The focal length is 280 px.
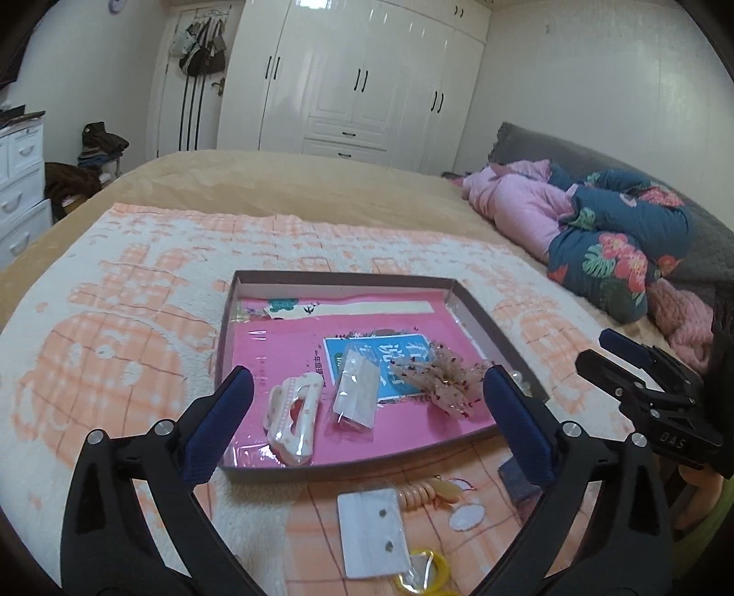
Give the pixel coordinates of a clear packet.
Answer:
[356, 390]

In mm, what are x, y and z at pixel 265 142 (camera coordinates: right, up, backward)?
(-887, 1316, -2124)

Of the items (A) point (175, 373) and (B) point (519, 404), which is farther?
(A) point (175, 373)

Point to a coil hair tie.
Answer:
(418, 495)

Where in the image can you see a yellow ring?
(431, 571)

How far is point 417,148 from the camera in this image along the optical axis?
8.310ft

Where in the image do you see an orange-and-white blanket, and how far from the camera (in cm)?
[138, 298], 25.7 cm

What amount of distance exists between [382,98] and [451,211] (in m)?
1.887

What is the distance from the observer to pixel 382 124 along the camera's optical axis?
7.569 feet

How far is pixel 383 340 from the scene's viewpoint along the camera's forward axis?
31.1cm

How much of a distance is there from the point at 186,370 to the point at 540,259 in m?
0.876

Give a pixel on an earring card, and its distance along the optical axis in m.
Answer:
(372, 532), 0.129 m

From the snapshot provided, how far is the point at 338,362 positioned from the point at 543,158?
1.898 metres

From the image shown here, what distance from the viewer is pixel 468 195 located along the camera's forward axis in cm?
132.5

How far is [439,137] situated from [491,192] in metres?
1.979

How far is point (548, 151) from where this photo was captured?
1419mm

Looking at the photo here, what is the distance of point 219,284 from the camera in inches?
12.71

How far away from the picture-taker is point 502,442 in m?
0.225

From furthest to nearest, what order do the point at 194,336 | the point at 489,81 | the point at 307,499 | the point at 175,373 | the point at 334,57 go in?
the point at 489,81 > the point at 334,57 > the point at 194,336 > the point at 175,373 > the point at 307,499

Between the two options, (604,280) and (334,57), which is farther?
(334,57)

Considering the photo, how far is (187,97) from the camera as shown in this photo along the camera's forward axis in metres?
1.957

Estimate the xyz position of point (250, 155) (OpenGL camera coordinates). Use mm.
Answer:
(-574, 675, -1193)

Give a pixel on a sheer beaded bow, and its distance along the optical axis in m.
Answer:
[447,376], 0.254 m
